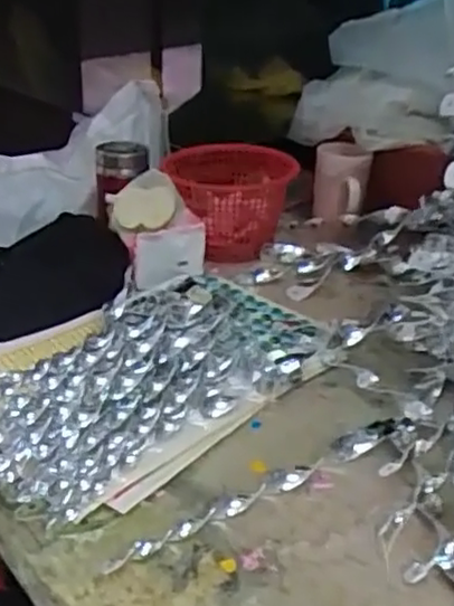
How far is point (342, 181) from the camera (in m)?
1.030
